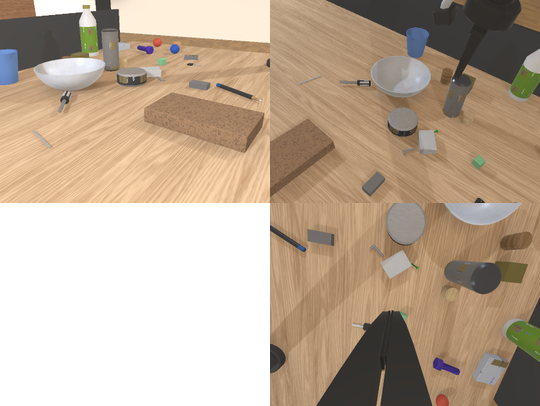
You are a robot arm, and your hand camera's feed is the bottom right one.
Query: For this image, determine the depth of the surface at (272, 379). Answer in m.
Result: 0.416
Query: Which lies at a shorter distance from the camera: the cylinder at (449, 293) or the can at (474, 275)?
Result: can
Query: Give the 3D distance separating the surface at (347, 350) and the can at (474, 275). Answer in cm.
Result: 38.6
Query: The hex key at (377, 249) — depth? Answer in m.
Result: 0.310
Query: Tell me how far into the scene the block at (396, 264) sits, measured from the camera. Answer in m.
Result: 0.308
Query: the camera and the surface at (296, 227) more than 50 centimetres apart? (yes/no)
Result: no
